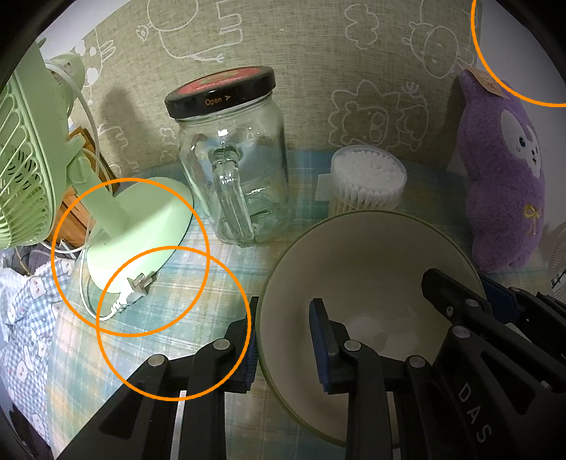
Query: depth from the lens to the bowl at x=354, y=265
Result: About 0.136 m
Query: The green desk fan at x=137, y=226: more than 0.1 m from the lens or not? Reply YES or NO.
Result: YES
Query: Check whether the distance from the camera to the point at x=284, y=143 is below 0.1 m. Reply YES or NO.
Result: NO
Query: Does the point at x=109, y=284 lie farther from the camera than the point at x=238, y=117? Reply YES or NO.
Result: YES
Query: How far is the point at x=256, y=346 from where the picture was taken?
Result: About 0.088 m
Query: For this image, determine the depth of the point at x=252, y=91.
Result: About 0.094 m
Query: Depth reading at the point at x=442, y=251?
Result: About 0.109 m
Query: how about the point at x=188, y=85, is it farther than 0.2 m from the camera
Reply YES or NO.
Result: NO
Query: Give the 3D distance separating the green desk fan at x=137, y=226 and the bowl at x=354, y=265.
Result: About 0.222 m
